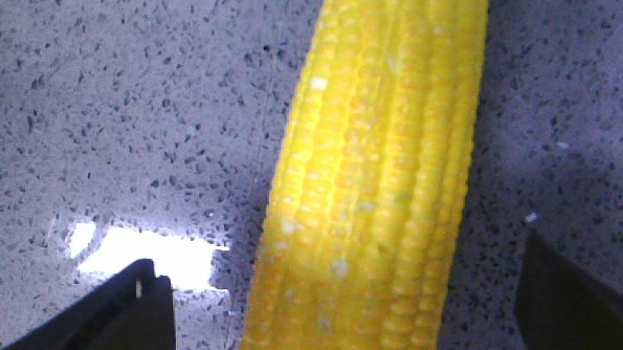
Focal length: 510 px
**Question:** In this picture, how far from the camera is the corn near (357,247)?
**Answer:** approx. 4.7 in

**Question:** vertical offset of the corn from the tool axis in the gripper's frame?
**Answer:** 0.3 in up

